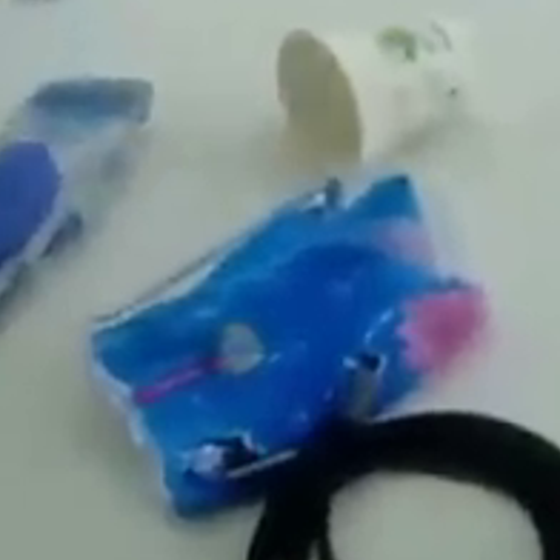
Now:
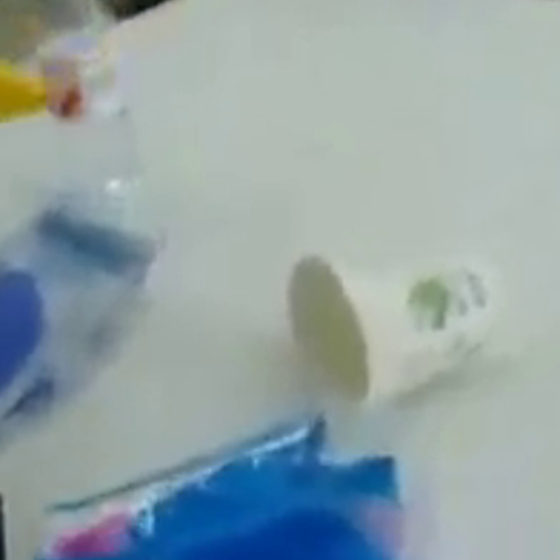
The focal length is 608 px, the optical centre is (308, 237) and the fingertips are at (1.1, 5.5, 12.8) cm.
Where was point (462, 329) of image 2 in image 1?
[435, 66]
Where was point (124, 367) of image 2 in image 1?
[138, 195]
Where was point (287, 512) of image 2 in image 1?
[318, 251]
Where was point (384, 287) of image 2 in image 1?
[358, 40]
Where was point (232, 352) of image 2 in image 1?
[237, 154]
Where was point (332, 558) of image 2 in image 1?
[371, 281]
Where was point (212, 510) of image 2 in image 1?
[249, 267]
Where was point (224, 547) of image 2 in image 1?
[268, 293]
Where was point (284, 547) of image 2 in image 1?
[323, 281]
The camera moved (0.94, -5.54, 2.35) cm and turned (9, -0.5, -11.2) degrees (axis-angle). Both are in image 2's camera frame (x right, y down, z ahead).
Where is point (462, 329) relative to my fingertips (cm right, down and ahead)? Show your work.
In image 1: (435, 66)
Lens distortion: small
With the camera's turn undone = (435, 66) rotated by (-9, 0.5, 11.2) degrees = (458, 192)
Shift in y = 192 - 329 = -137 px
Pixels from centre = 192 - 237 = -45 px
Depth = (focal length · move down - pixels from centre · move ahead) / shift = (608 · (-5.54) - (-45) · 2.35) / (-137) = (-3368.32 - (-105.75)) / (-137) = -3262.57 / (-137) = 23.8 cm
Right of the camera ≈ 6.2 cm
Down from the camera ≈ 3.7 cm
Offset = (right, down, depth) - fingertips = (6.2, 3.7, 23.8) - (1.1, 5.5, 12.8) = (5.1, -1.8, 11.0) cm
Between the fingers? no
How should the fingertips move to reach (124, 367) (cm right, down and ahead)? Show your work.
In image 1: (138, 195)
Lens distortion: too large to triangulate
Depth by eye ≈ 28.6 cm
Right of the camera ≈ -9.1 cm
Down from the camera ≈ 6.4 cm
Offset = (right, down, depth) - fingertips = (-9.1, 6.4, 28.6) - (1.1, 5.5, 12.8) = (-10.2, 0.9, 15.8) cm
Between the fingers? no
